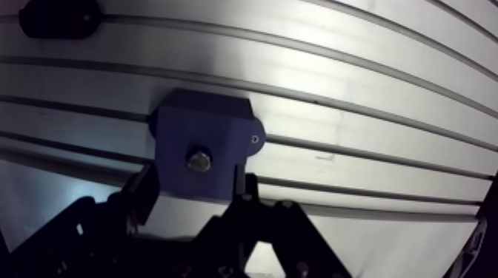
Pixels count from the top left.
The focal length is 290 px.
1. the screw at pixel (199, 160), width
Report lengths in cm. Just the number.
1.6
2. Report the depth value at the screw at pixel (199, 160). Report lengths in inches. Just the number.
8.4
